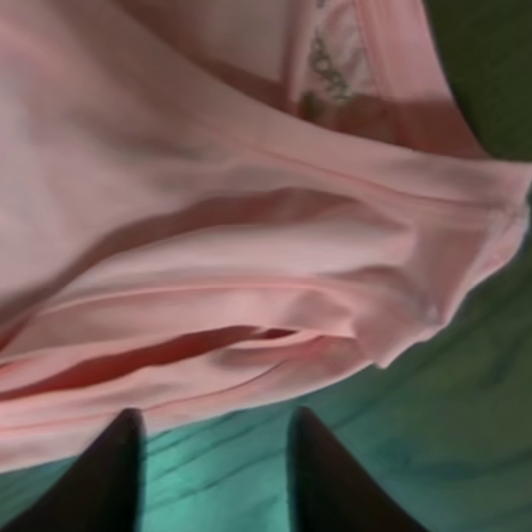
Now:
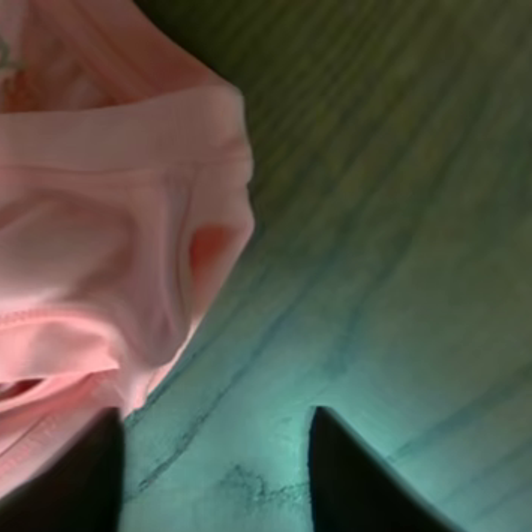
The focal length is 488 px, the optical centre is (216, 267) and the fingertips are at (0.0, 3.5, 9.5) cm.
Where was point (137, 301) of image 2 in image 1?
[408, 291]
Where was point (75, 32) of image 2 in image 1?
[395, 92]
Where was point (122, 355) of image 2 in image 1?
[363, 328]
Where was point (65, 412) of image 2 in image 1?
[302, 360]
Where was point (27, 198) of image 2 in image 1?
[332, 195]
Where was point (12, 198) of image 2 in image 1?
[318, 191]
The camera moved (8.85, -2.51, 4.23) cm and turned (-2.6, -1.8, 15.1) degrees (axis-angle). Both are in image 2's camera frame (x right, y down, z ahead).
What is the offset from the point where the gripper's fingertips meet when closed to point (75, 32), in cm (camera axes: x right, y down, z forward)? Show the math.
Same point in image 1: (395, 92)
Lens distortion: small
With the camera's turn undone = (395, 92) rotated by (2.6, 1.8, -15.1) degrees = (360, 21)
Shift in x = 360 - 75 = 285 px
Pixels from centre = 360 - 216 = 144 px
Depth = (focal length * move right - pixels from centre * move ahead) / shift = (488 * 8.85 - 144 * 4.23) / 285 = (4318.8 - 609.12) / 285 = 3709.68 / 285 = 13.0 cm
Right of the camera = (x - centre x) * depth / focal length = (75 - 216) * 13.0 / 488 = -3.8 cm
Down from the camera = (y - centre y) * depth / focal length = (32 - 267) * 13.0 / 488 = -6.3 cm
Offset = (right, down, depth) - fingertips = (-3.8, -6.3, 13.0) - (0.0, 3.5, 9.5) = (-3.8, -9.8, 3.5) cm
Between the fingers? no
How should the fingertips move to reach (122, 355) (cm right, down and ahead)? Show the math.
Same point in image 1: (363, 328)
Lens distortion: small
With the camera's turn undone = (363, 328) rotated by (2.6, 1.8, -15.1) degrees = (387, 264)
Shift in x = 387 - 122 = 265 px
Pixels from centre = 387 - 216 = 171 px
Depth = (focal length * move right - pixels from centre * move ahead) / shift = (488 * 8.85 - 171 * 4.23) / 265 = (4318.8 - 723.33) / 265 = 3595.47 / 265 = 13.6 cm
Right of the camera = (x - centre x) * depth / focal length = (122 - 216) * 13.6 / 488 = -2.6 cm
Down from the camera = (y - centre y) * depth / focal length = (355 - 267) * 13.6 / 488 = 2.5 cm
Offset = (right, down, depth) - fingertips = (-2.6, 2.5, 13.6) - (0.0, 3.5, 9.5) = (-2.6, -1.0, 4.1) cm
Between the fingers? no
